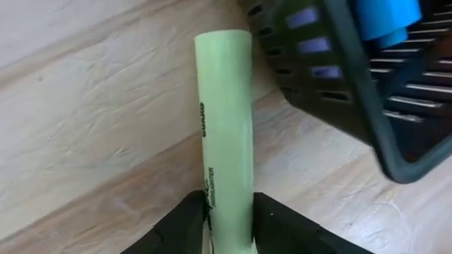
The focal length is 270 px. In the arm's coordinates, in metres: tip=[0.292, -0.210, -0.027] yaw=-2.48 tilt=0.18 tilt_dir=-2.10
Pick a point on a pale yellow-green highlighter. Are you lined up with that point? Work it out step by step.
Pale yellow-green highlighter: pixel (226, 118)
Spot straight below the gripper: (222, 202)
Gap right in the image ≈ -0.004 m
Gap up in the image ≈ 0.036 m
Image right, in the arm's axes = (cos(yaw), sin(yaw)) = (cos(-2.48), sin(-2.48)) = (-0.789, -0.614)
Image up, in the arm's axes = (-sin(yaw), cos(yaw)) = (0.614, -0.789)
Move = gap right * image right + gap up * image up = -0.004 * (-0.789, -0.614) + 0.036 * (0.614, -0.789) = (0.025, -0.026) m
Target = tip + move = (0.292, -0.210) + (0.025, -0.026) = (0.317, -0.236) m
Distance to move = sqrt(0.025^2 + (-0.026)^2) = 0.036 m
Lined up (within 0.02 m)? 0.036 >= 0.02, so no
